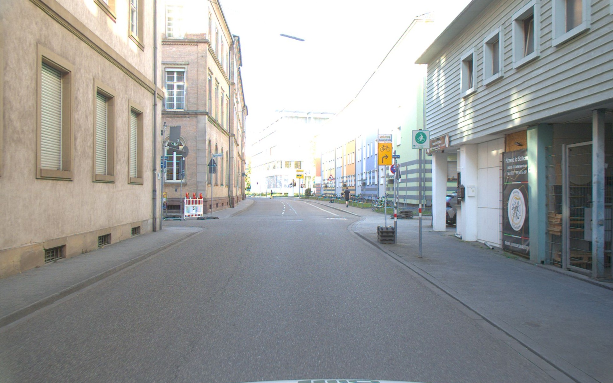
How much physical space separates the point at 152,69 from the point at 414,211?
2006cm

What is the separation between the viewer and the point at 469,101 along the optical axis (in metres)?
15.5

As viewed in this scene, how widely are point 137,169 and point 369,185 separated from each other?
3817 centimetres

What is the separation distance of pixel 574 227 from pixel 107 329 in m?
9.28

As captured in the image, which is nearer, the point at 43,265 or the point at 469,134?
the point at 43,265

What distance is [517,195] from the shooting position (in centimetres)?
1300

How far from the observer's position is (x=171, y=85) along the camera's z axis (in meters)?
31.7

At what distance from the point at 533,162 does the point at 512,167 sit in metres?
1.42

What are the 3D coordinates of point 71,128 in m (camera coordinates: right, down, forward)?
(-5.16, -1.23, 11.08)

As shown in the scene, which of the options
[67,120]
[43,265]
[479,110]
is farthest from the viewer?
[479,110]

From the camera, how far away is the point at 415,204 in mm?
35263

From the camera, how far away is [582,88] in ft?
31.1

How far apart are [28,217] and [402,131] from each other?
1260 inches

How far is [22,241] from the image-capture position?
8.93 m

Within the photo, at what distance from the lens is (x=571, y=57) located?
985 centimetres

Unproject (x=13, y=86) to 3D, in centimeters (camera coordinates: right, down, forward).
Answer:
(-501, -162, 866)

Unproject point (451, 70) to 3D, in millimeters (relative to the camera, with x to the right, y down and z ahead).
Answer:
(4702, -3773, 17308)

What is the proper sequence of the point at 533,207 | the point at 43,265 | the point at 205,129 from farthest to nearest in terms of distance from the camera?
the point at 205,129 → the point at 533,207 → the point at 43,265

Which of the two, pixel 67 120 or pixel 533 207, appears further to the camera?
pixel 533 207

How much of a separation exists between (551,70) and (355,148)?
174 ft

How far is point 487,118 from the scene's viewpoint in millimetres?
14069

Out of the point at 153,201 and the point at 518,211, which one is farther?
the point at 153,201

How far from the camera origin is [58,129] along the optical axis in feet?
35.5
